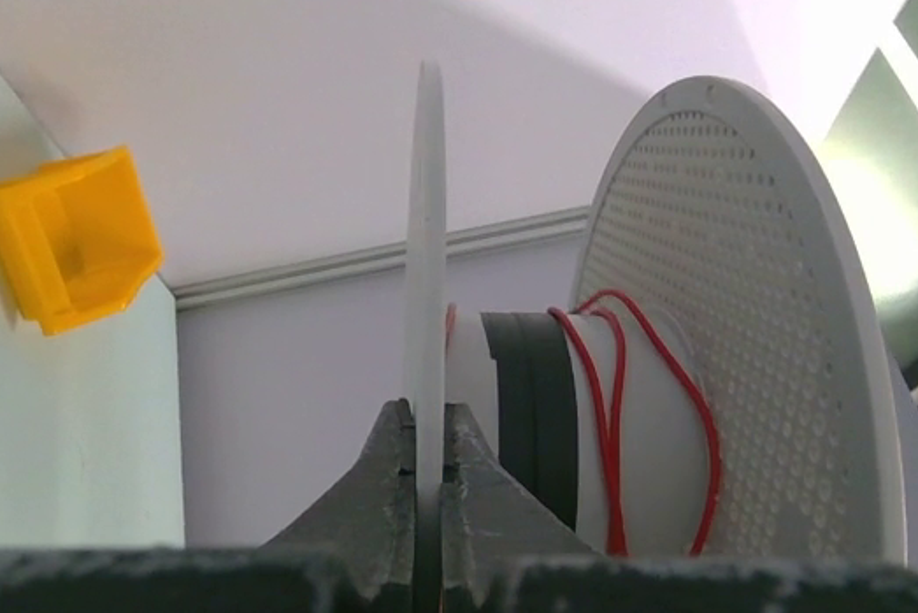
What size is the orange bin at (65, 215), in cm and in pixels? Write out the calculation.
Physical size ≈ 12.6 cm
Edges: (48, 164), (103, 316)
Size in pixels = √((103 - 48)² + (316 - 164)²) = 162 px
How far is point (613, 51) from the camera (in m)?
0.808
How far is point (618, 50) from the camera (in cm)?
80.9
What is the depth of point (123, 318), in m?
0.831
